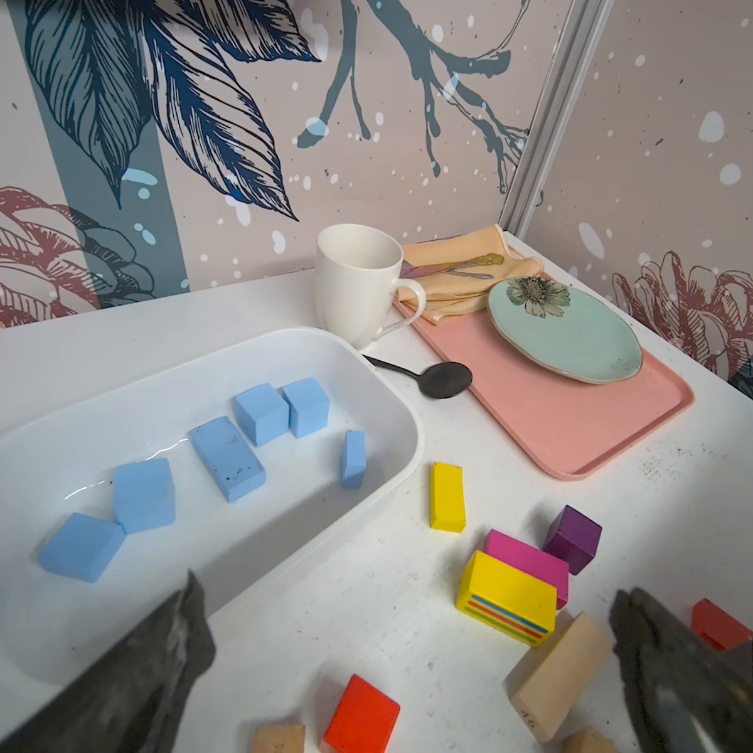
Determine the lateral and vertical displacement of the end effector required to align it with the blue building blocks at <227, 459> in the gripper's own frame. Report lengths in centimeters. It's 13.1 centimeters left and 10.8 centimeters down.
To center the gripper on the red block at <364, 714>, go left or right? The red block at <364, 714>? left.
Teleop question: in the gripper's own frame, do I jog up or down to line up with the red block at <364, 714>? Shift down.
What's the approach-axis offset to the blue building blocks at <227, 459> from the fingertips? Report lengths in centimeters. Approximately 18.7 centimeters.
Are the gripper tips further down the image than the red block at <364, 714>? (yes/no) No.
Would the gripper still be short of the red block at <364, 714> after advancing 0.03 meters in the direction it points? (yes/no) yes
